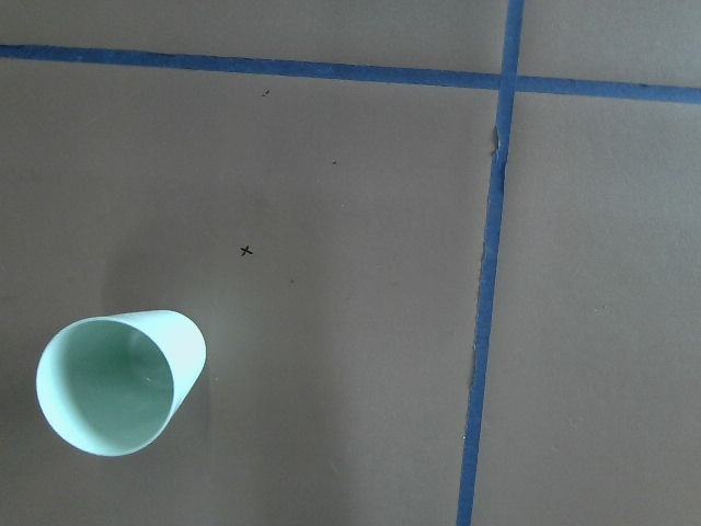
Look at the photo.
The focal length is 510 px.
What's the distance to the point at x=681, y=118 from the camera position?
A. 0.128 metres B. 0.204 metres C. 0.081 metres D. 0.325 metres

D. 0.325 metres

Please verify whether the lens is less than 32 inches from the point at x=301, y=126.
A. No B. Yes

B. Yes

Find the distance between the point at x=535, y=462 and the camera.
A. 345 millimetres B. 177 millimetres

A. 345 millimetres

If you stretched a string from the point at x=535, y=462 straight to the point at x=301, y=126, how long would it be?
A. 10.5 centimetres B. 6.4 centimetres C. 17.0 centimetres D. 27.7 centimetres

D. 27.7 centimetres

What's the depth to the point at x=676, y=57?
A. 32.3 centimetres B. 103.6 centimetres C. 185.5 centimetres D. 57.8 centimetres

A. 32.3 centimetres

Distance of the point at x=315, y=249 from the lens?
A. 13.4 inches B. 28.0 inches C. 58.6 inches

A. 13.4 inches

